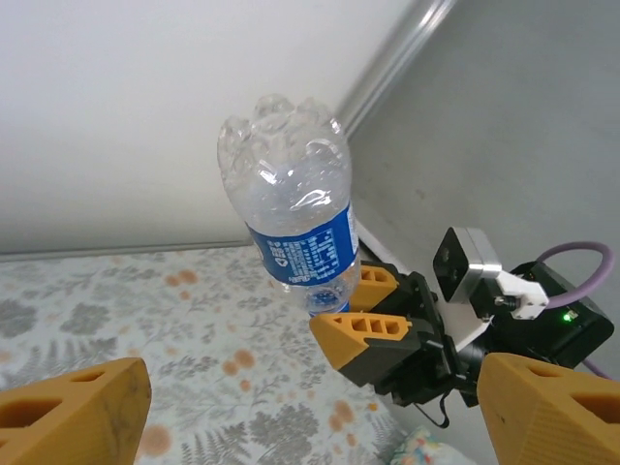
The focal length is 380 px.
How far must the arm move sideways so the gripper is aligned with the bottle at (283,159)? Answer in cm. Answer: 1.2 cm left
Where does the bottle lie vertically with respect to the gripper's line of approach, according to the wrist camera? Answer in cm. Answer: 3.1 cm up
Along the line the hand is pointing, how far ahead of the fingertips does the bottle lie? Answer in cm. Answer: 8.6 cm
